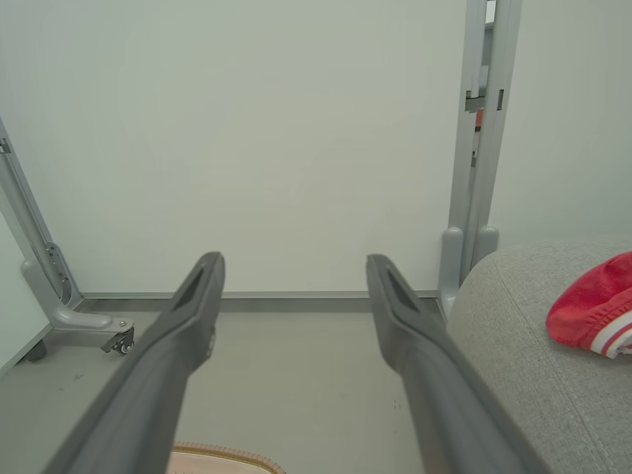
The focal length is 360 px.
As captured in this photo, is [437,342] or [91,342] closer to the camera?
[437,342]

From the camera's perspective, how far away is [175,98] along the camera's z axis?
0.655 metres

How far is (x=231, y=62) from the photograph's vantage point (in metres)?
0.623

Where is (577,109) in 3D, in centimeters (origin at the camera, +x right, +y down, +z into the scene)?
(44.1, -21.5, 62.4)

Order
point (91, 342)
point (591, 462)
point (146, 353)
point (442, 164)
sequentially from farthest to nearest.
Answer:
point (91, 342) > point (442, 164) > point (591, 462) > point (146, 353)

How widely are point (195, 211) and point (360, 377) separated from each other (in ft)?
1.595

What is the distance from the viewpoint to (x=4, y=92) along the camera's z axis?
2.163 feet

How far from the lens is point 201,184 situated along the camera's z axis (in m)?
0.732

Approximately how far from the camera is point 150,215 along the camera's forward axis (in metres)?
0.774

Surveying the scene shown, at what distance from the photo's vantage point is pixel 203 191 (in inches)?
29.13

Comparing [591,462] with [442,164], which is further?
[442,164]

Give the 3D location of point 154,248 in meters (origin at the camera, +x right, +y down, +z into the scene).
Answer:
(-0.384, 0.028, 0.815)

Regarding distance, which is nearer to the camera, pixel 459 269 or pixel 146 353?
pixel 146 353

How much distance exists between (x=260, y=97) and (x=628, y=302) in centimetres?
58.7

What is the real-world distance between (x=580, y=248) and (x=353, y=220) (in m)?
0.397

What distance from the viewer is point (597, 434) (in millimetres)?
255

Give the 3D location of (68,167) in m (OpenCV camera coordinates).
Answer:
(-0.545, -0.154, 0.730)

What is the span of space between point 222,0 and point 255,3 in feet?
0.186

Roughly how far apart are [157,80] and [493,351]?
686mm

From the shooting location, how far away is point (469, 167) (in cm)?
68.9

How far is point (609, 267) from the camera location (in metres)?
0.294

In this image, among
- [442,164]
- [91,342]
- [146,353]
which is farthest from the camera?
[91,342]

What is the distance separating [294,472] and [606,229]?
722 millimetres
